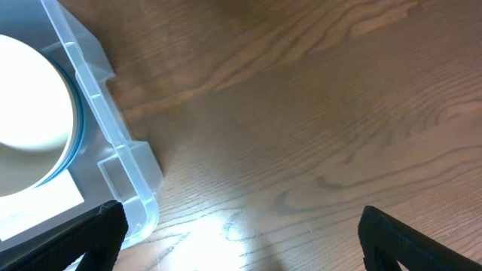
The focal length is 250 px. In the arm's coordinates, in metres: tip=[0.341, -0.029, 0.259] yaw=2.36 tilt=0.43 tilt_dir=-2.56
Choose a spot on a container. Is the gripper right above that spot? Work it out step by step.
Container: at (114, 170)
Spot straight below the gripper: (222, 155)
Error right in the picture ≈ -0.152 m
Error up in the picture ≈ -0.020 m
Picture right, in the arm's axes = (cos(yaw), sin(yaw)) = (cos(2.36), sin(2.36)) = (-0.710, 0.704)
Picture up, in the arm's axes = (-sin(yaw), cos(yaw)) = (-0.704, -0.710)
Move = error right × picture right + error up × picture up = -0.152 × (-0.710, 0.704) + (-0.020) × (-0.704, -0.710) = (0.122, -0.093) m
Goal = tip + move = (0.341, -0.029) + (0.122, -0.093) = (0.463, -0.122) m
Distance to move = √(0.122² + (-0.093)²) = 0.153 m
Lined up (within 0.02 m)? 0.153 ≥ 0.02, so no
